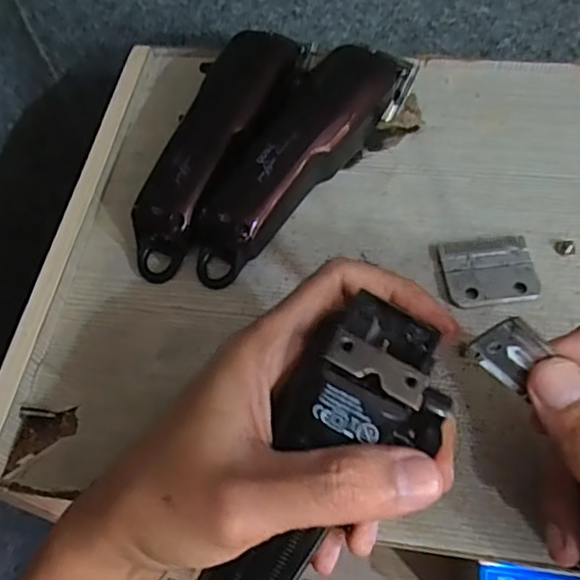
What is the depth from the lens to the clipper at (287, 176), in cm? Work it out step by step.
Opposite edges: (408, 61), (199, 280)
Physical size across the line of sight ≈ 17.2 cm
Apparent size = √((408 − 199)² + (280 − 61)²) = 303 px
Focal length ≈ 600 px
Distance = focal length × physical size / apparent size = 600 × 17.2 / 303 = 34.1 cm
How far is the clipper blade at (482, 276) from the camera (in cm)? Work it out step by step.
Opposite edges: (443, 277), (533, 264)
Physical size across the line of sight ≈ 4.8 cm
Apparent size = √((533 − 443)² + (277 − 264)²) = 91 px
Distance = focal length × physical size / apparent size = 600 × 4.8 / 91 = 31.6 cm
